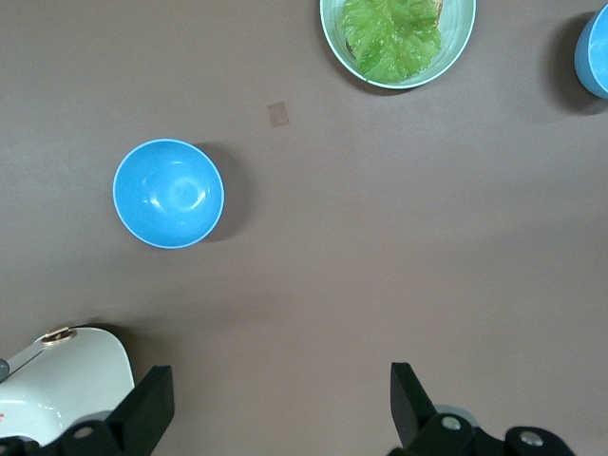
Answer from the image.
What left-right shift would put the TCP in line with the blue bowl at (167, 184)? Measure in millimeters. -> Something like 176mm to the left.
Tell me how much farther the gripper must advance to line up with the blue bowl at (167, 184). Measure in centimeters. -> Approximately 33.5cm.
